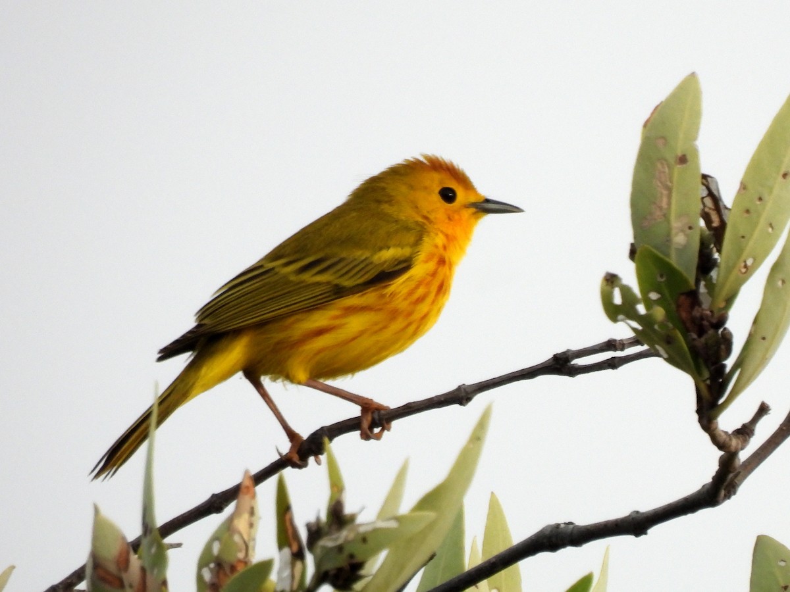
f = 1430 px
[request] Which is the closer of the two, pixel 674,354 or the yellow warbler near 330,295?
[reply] Pixel 674,354
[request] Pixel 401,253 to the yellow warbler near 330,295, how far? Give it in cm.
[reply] 2.5 centimeters
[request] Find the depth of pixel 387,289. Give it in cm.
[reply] 33.7 centimeters
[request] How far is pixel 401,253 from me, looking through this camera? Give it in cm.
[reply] 35.0 centimeters
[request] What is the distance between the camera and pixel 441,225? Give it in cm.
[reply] 37.3 centimeters
